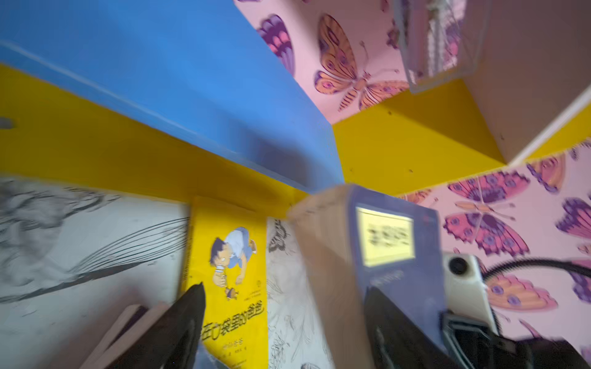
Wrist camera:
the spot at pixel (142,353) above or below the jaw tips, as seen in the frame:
below
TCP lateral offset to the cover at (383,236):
0.061 m to the right
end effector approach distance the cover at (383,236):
0.035 m
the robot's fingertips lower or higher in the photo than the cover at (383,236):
lower
